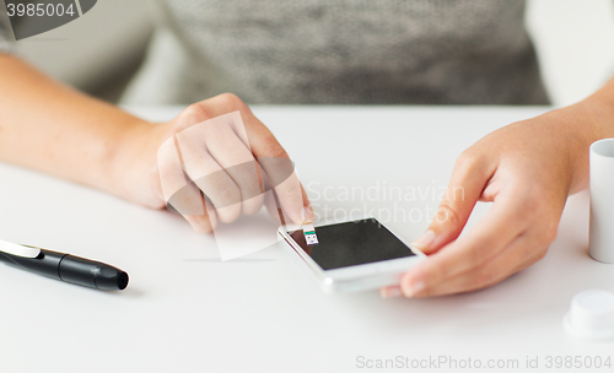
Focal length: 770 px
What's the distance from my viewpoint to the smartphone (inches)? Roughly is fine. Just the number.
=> 18
